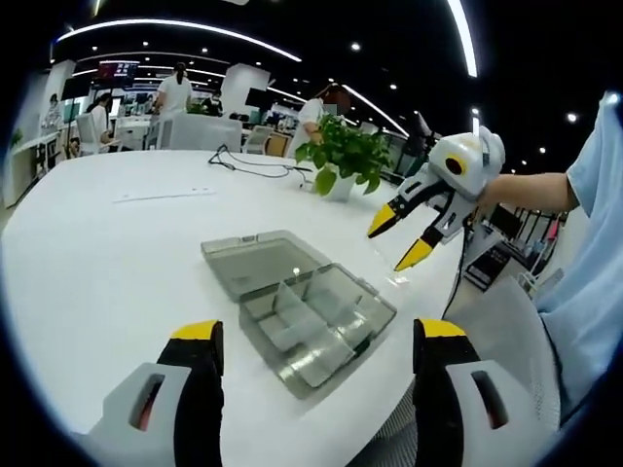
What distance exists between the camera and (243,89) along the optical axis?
4115mm

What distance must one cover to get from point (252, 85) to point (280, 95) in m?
0.920

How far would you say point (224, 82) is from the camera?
3.852 m

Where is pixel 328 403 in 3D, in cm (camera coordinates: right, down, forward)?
(1.2, 16.7, 14.9)

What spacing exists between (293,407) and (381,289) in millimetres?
260

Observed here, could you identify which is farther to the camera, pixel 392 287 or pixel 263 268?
pixel 392 287

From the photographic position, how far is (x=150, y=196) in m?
0.361

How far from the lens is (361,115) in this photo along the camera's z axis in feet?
15.306

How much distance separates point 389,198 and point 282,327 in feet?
3.741

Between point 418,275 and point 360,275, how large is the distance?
0.570 ft

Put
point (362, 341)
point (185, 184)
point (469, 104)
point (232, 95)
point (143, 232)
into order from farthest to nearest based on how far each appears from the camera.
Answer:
point (232, 95)
point (469, 104)
point (185, 184)
point (143, 232)
point (362, 341)

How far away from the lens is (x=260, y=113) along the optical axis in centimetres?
339.3

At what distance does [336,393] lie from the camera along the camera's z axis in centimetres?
16.1

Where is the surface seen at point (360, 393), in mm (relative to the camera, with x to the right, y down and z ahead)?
(47, 171, 165)

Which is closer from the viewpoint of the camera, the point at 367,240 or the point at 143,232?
the point at 143,232

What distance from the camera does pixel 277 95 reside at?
4.793 metres

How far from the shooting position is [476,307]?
25.8 centimetres
